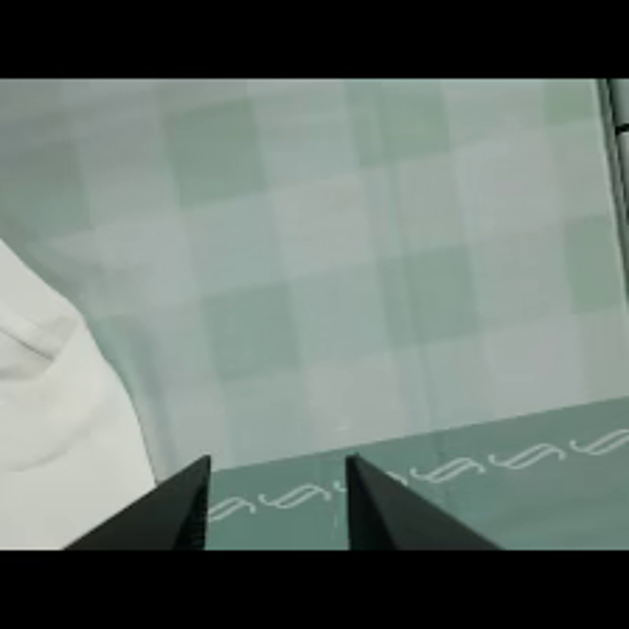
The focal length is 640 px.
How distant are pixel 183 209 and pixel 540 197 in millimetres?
157

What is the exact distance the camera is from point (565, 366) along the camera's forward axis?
0.29 m

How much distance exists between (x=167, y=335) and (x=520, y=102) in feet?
0.61

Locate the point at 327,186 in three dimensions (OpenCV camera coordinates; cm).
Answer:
(2.4, -7.2, 28.5)

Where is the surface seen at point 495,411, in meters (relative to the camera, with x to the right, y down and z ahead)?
(0.104, 0.029, 0.300)

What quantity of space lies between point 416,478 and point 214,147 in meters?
0.18

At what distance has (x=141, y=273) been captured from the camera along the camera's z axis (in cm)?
29.6

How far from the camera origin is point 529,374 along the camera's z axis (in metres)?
0.30

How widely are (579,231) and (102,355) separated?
223 millimetres

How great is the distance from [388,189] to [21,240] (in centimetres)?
16.8

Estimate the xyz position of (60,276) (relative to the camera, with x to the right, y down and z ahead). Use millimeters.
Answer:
(-98, -34, 298)

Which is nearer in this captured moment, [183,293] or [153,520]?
[153,520]

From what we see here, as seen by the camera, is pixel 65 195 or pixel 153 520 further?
pixel 65 195

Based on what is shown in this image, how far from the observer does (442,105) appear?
27.6 centimetres

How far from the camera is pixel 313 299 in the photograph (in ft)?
0.97

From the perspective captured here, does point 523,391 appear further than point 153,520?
Yes

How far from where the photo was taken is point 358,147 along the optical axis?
28.1 cm

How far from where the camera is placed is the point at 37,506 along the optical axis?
0.32 m

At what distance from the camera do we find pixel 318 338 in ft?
0.98

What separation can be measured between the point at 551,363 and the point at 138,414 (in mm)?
194

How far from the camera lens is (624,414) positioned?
0.972 ft
